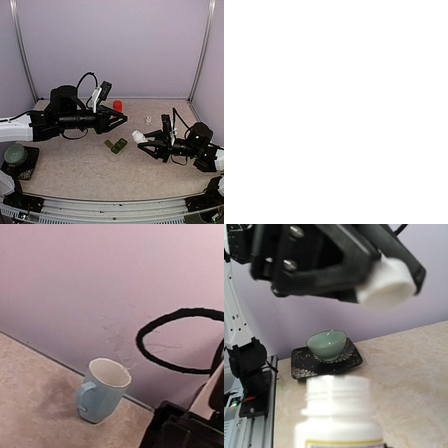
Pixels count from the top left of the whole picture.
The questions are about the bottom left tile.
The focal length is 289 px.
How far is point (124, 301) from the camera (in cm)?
65.1
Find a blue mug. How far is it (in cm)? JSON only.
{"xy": [101, 389], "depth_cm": 50.3}
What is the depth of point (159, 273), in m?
0.597
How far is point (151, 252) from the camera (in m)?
0.578
